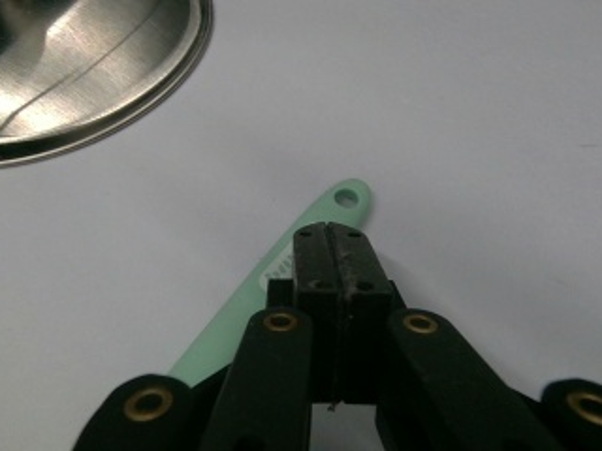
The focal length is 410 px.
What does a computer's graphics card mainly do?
It processes and produces the images shown on the screen.
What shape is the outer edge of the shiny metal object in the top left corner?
Curved, like part of a circle
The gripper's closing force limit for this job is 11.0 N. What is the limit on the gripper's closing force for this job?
The closing force limit is 11.0 N.
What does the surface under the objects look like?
It is a plain, smooth, pale white or light grey surface.
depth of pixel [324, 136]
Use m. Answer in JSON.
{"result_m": 0.141}
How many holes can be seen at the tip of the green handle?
One hole
